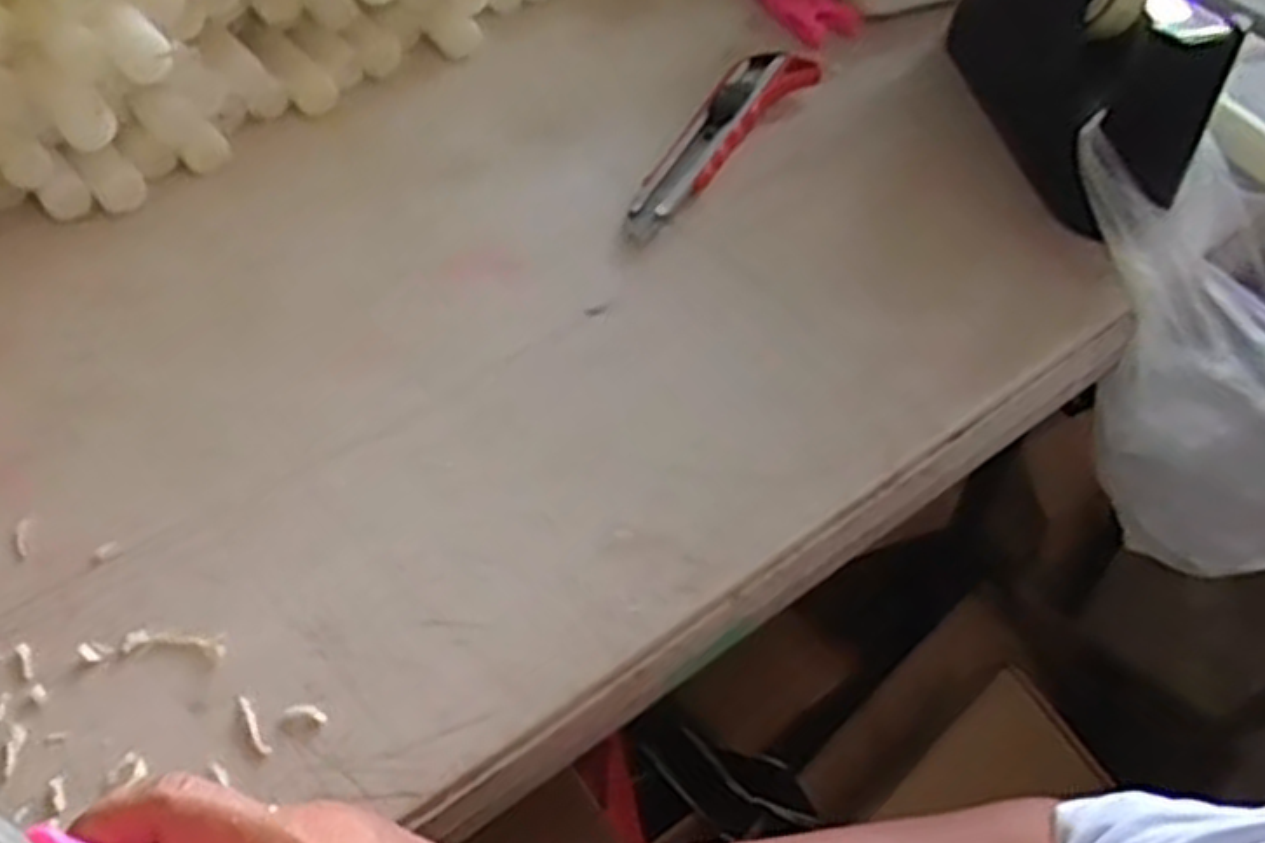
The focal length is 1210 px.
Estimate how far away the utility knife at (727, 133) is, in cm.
61.1
